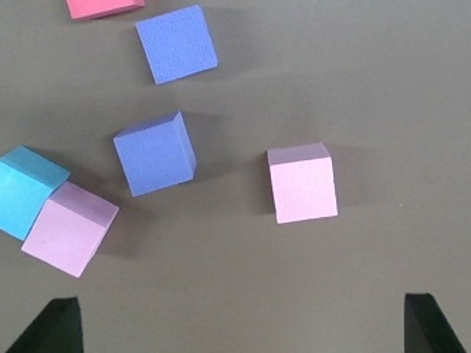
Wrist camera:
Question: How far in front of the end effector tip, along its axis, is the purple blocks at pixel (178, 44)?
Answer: 14.1in more.

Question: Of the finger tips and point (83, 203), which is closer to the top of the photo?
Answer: Point (83, 203) is closer to the top edge than the finger tips.

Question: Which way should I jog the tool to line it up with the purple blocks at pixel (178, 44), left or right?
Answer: It's left for the purple blocks at pixel (178, 44).

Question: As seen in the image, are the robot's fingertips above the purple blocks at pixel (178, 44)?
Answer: No.

